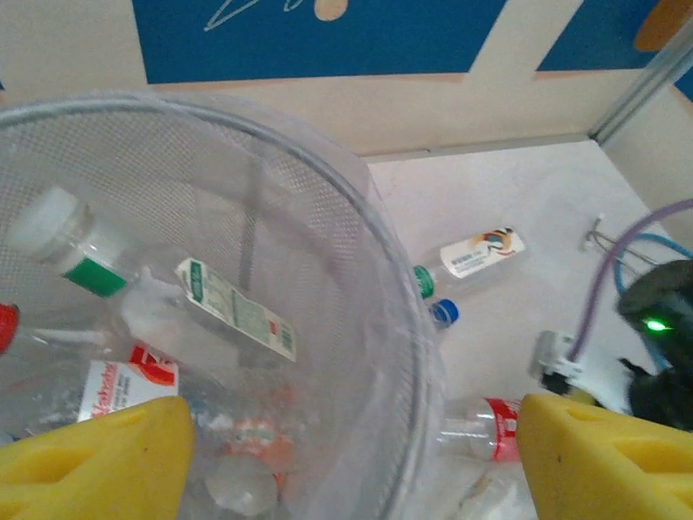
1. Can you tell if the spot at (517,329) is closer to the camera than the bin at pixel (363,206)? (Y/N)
N.
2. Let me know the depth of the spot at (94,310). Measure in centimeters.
~28.4 cm.
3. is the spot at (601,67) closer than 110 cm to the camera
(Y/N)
Y.
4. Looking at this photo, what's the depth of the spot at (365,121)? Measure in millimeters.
~606 mm.
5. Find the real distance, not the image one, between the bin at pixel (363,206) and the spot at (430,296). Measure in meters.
~0.303 m.
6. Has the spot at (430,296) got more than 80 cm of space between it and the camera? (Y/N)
N.
